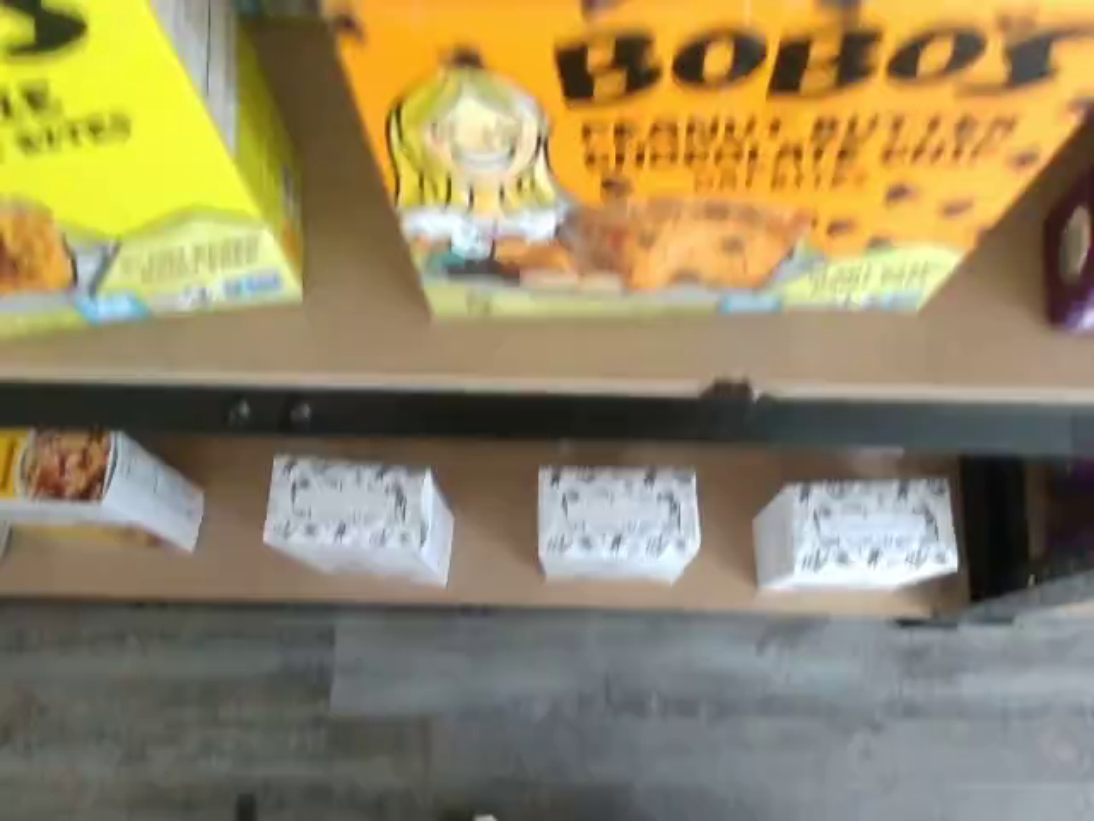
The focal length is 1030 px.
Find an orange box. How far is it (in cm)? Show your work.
Location: (624, 154)
Opposite edges: (378, 158), (1048, 158)
Span in the image = 1048 − 378 = 670 px
True span ≈ 15.2 cm
Distance = focal length × true span / span in the image = 1030 × 15.2 / 670 = 23.4 cm
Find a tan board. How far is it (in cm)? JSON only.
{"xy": [488, 478], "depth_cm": 97.9}
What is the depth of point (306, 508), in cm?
79.3
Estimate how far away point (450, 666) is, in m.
1.001
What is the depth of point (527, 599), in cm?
94.5
